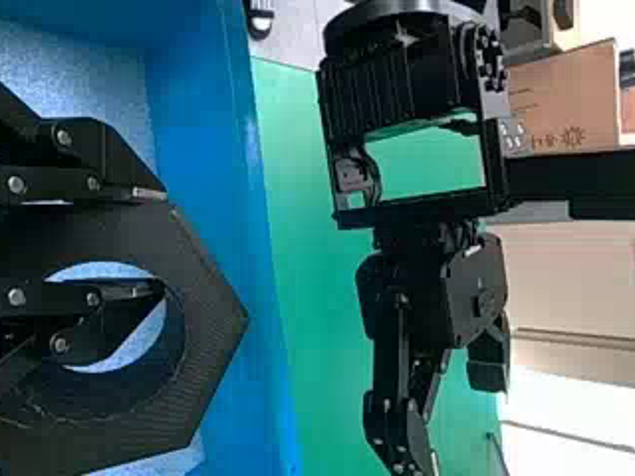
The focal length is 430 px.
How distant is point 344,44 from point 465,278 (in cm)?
14.1

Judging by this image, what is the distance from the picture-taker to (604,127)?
1.932m

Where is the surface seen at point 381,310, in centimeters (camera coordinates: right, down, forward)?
(3.3, 3.7, 21.9)

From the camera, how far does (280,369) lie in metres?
0.315

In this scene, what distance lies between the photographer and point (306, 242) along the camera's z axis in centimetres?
48.6

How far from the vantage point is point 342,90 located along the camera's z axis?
237 mm

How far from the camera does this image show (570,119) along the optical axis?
202.4cm

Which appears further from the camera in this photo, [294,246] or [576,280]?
[576,280]

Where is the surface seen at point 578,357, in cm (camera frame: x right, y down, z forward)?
(132.2, 60.9, 209.1)

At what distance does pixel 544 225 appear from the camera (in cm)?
222.4

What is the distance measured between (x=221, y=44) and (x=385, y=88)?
0.141m

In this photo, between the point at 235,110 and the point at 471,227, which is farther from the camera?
the point at 235,110

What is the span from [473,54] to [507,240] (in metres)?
2.390

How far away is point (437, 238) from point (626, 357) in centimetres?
229.8

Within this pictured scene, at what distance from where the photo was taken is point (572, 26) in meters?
2.045

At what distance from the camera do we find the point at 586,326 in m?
2.067

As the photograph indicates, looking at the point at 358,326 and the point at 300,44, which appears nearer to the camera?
the point at 358,326

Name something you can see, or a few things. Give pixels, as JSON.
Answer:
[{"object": "nut", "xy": [213, 332]}]
